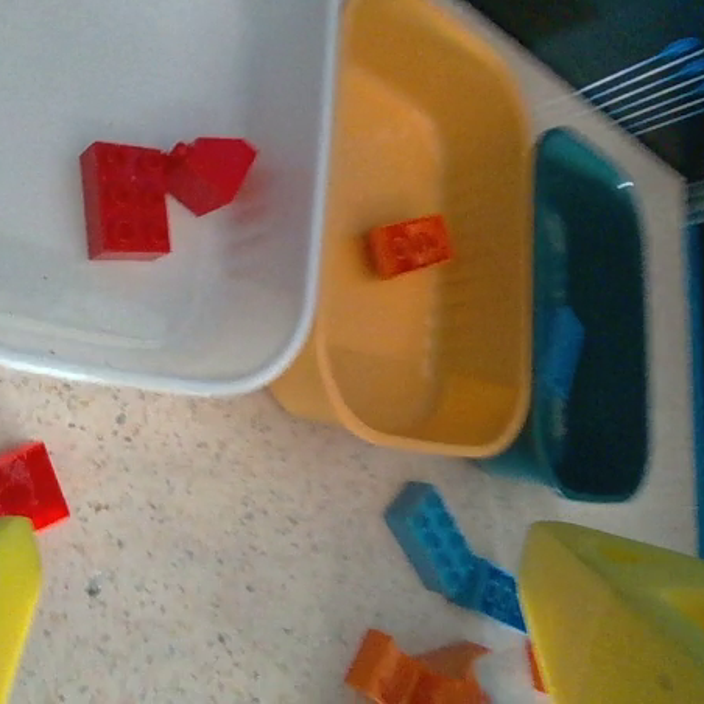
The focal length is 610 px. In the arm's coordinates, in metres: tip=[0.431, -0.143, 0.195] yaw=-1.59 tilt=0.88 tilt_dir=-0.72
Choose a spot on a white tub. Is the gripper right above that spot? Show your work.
White tub: at (83, 50)
Spot straight below the gripper: (6, 478)
Error right in the image ≈ 0.024 m
Error up in the image ≈ 0.189 m
Image right, in the arm's axes = (cos(yaw), sin(yaw)) = (cos(-1.59), sin(-1.59)) = (-0.019, -1.000)
Image up, in the arm's axes = (-sin(yaw), cos(yaw)) = (1.000, -0.019)
Move = error right × image right + error up × image up = 0.024 × (-0.019, -1.000) + 0.189 × (1.000, -0.019) = (0.189, -0.028) m
Target = tip + move = (0.431, -0.143) + (0.189, -0.028) = (0.620, -0.171) m
Distance to move = √(0.189² + (-0.028)²) = 0.191 m
Lined up (within 0.02 m)? 0.191 ≥ 0.02, so no
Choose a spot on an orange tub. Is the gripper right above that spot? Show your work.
Orange tub: at (488, 176)
Spot straight below the gripper: (6, 478)
Error right in the image ≈ 0.278 m
Error up in the image ≈ 0.179 m
Image right, in the arm's axes = (cos(yaw), sin(yaw)) = (cos(-1.59), sin(-1.59)) = (-0.019, -1.000)
Image up, in the arm's axes = (-sin(yaw), cos(yaw)) = (1.000, -0.019)
Move = error right × image right + error up × image up = 0.278 × (-0.019, -1.000) + 0.179 × (1.000, -0.019) = (0.174, -0.281) m
Target = tip + move = (0.431, -0.143) + (0.174, -0.281) = (0.605, -0.424) m
Distance to move = √(0.174² + (-0.281)²) = 0.331 m
Lined up (within 0.02 m)? 0.331 ≥ 0.02, so no
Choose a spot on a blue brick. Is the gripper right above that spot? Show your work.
Blue brick: at (558, 344)
Spot straight below the gripper: (6, 478)
Error right in the image ≈ 0.381 m
Error up in the image ≈ 0.079 m
Image right, in the arm's axes = (cos(yaw), sin(yaw)) = (cos(-1.59), sin(-1.59)) = (-0.019, -1.000)
Image up, in the arm's axes = (-sin(yaw), cos(yaw)) = (1.000, -0.019)
Move = error right × image right + error up × image up = 0.381 × (-0.019, -1.000) + 0.079 × (1.000, -0.019) = (0.072, -0.383) m
Target = tip + move = (0.431, -0.143) + (0.072, -0.383) = (0.503, -0.526) m
Distance to move = √(0.072² + (-0.383)²) = 0.390 m
Lined up (within 0.02 m)? 0.390 ≥ 0.02, so no
